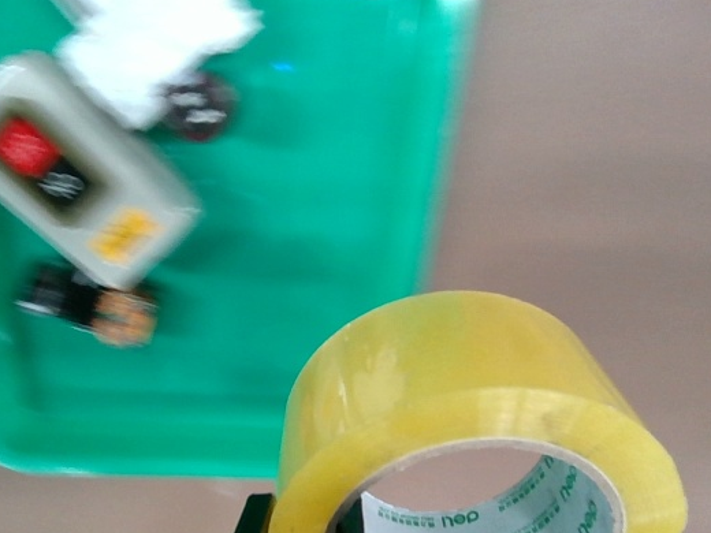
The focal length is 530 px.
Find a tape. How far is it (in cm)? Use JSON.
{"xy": [435, 373], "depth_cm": 11.9}
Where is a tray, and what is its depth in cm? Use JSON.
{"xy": [323, 181], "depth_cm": 29.3}
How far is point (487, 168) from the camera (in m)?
0.303
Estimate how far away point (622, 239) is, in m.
0.332
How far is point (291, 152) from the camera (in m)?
0.285
